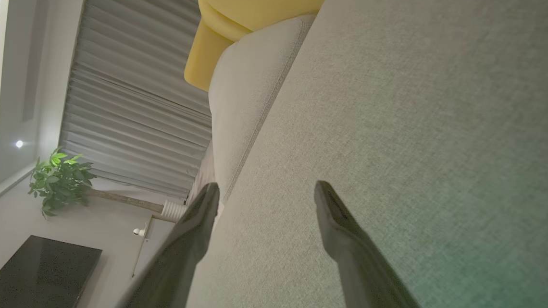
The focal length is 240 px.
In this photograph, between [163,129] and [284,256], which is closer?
[284,256]

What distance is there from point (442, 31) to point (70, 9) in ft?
13.159

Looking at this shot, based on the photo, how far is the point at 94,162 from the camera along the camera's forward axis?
3.521 meters

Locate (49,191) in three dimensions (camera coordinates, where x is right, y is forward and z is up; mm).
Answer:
(-2685, 2624, -442)

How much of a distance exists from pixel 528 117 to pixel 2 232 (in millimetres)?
3653

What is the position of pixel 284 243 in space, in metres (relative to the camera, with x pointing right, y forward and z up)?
(0.010, 0.208, -0.081)

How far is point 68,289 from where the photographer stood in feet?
6.398

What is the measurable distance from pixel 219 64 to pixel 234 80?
119.4 centimetres

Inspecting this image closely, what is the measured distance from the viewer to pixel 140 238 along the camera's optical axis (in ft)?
9.360

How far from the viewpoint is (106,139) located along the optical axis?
11.298 feet

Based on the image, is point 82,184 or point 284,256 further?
point 82,184

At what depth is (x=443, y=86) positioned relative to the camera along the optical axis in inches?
5.39

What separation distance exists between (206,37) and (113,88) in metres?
1.702

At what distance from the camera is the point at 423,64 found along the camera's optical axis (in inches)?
6.03

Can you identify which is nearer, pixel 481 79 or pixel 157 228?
pixel 481 79

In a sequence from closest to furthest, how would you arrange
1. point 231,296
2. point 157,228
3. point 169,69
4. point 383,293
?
point 383,293, point 231,296, point 157,228, point 169,69

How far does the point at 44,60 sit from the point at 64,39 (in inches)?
15.13

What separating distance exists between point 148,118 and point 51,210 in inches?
66.11

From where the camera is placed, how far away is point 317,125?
232 millimetres

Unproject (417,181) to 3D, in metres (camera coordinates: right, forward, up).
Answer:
(0.078, 0.130, -0.015)

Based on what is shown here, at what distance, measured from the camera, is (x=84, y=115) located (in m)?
3.261

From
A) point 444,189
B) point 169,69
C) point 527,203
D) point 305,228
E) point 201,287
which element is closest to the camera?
point 527,203

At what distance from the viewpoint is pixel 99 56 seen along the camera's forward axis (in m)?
3.043
